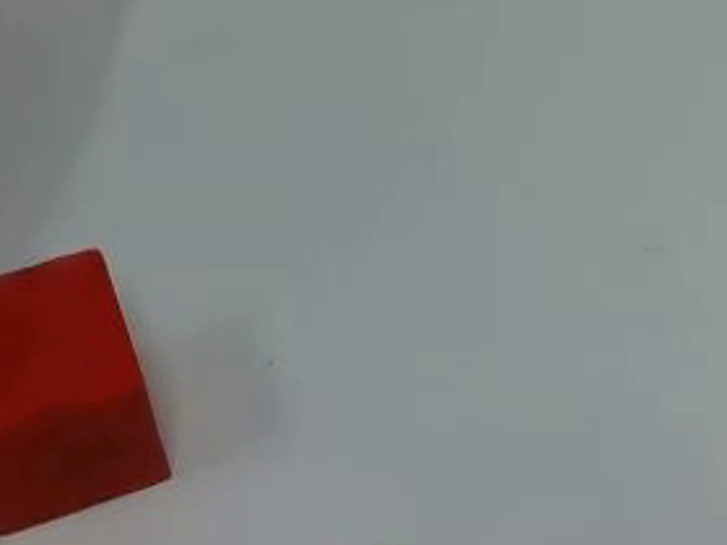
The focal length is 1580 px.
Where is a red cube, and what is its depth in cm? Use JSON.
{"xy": [48, 387], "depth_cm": 39.9}
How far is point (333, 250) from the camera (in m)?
0.490
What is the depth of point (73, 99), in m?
0.532
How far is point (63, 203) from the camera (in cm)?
50.3
